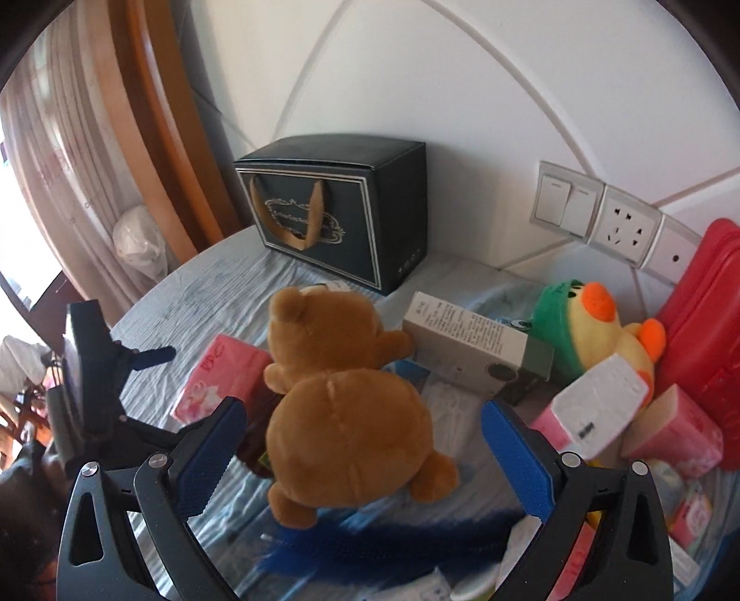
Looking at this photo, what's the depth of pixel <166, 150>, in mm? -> 460mm.
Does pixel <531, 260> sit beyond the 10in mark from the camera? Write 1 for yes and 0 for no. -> 1
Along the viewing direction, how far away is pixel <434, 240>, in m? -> 0.419m.
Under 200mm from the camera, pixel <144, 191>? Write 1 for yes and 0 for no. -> 0
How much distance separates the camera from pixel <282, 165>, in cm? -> 31.6cm.
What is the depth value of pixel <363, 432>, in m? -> 0.165m.
